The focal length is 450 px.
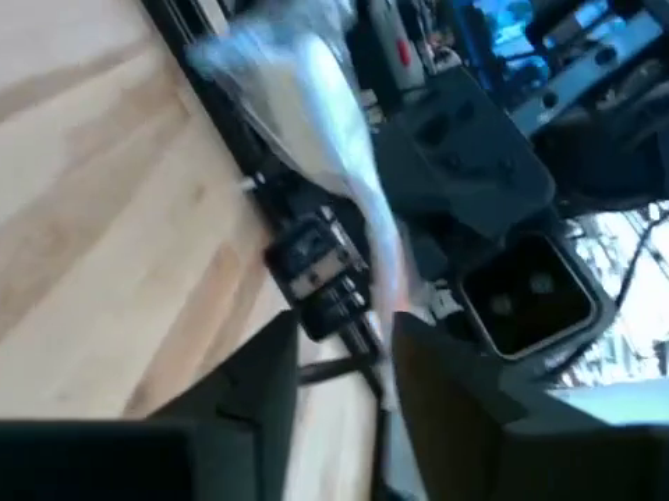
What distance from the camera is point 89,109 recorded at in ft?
1.060

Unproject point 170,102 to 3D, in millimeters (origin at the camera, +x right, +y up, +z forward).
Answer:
(-156, 141, 419)

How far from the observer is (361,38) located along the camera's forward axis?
828 millimetres

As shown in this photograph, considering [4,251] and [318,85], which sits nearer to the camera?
[318,85]

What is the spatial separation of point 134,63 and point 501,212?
35.7 centimetres

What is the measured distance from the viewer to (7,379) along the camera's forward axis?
223 millimetres

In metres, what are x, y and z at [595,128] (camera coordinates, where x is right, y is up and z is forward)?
(0.095, 0.044, 0.171)

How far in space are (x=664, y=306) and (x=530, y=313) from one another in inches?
223.30

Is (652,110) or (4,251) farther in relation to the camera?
(4,251)

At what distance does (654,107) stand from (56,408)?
0.311 metres

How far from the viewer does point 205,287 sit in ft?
1.301

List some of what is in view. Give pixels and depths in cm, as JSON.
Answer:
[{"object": "wrapper", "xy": [324, 127], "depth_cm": 10.7}]

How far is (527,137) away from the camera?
0.166 meters

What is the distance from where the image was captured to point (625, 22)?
0.158 metres

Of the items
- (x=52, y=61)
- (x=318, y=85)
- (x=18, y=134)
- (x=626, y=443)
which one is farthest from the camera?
(x=52, y=61)

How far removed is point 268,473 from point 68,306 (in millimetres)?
253

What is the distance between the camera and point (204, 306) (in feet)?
1.271

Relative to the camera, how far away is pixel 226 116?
1.560 feet
